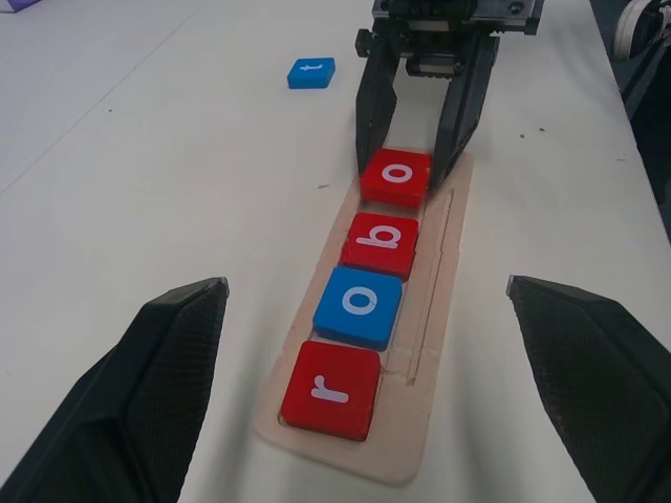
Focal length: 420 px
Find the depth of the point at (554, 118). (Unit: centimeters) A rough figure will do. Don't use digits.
Twenty-four centimetres.
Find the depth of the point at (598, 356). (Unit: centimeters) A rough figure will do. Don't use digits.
Seven centimetres.
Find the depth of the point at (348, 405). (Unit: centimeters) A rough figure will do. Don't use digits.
Fourteen centimetres.
